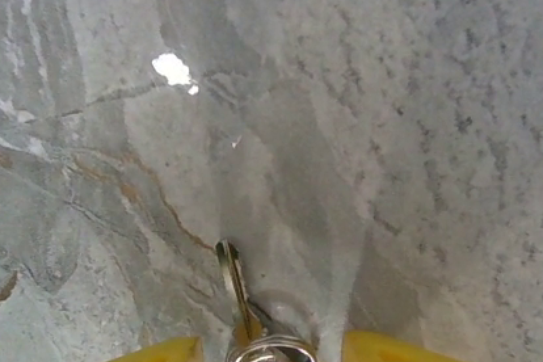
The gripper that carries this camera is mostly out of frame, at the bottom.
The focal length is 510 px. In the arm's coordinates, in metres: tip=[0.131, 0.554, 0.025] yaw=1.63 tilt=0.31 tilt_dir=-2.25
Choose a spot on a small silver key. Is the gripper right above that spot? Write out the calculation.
Small silver key: at (264, 358)
Spot straight below the gripper: (273, 358)
Error right in the image ≈ -0.002 m
Error up in the image ≈ 0.001 m
Image right, in the arm's axes = (cos(yaw), sin(yaw)) = (cos(1.63), sin(1.63)) = (-0.059, 0.998)
Image up, in the arm's axes = (-sin(yaw), cos(yaw)) = (-0.998, -0.059)
Move = error right · image right + error up · image up = -0.002 · (-0.059, 0.998) + 0.001 · (-0.998, -0.059) = (-0.001, -0.002) m
Target = tip + move = (0.131, 0.554) + (-0.001, -0.002) = (0.130, 0.552) m
Distance to move = √((-0.001)² + (-0.002)²) = 0.002 m
Lined up (within 0.02 m)? 0.002 < 0.02, so yes
